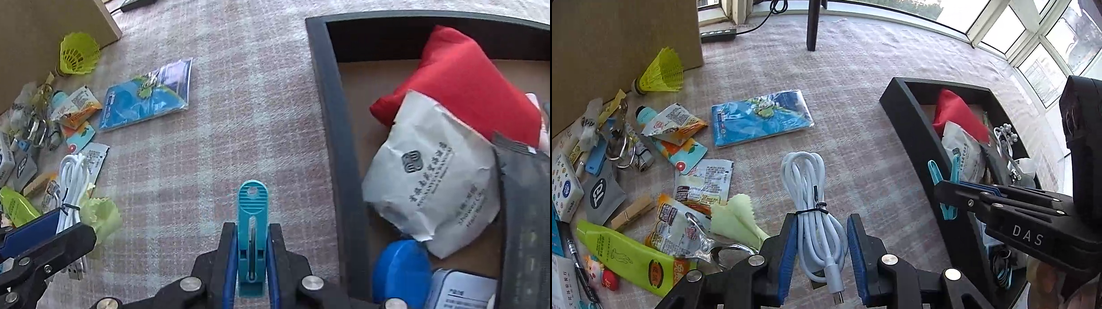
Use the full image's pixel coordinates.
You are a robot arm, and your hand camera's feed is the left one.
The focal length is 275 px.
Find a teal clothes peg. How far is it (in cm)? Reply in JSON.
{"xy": [251, 241], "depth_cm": 10.7}
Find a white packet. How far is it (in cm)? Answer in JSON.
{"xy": [433, 175], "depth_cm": 12.8}
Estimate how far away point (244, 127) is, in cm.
21.2
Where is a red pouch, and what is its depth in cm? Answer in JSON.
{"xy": [469, 81], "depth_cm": 13.1}
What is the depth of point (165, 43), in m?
0.275
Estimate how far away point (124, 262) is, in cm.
19.8
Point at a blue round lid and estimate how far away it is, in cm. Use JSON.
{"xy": [402, 270], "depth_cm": 12.0}
